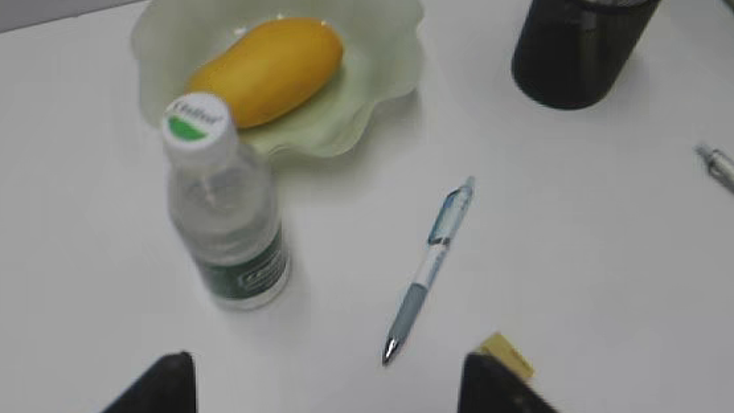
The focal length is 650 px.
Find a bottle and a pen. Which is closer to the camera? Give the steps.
Bottle: pixel (224, 209), depth ≈ 32.4 cm
Pen: pixel (456, 203), depth ≈ 44.7 cm
Depths: 32.4 < 44.7
Answer: bottle
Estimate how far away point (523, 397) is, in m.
0.099
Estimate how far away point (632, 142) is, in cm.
47.2
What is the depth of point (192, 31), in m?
0.495
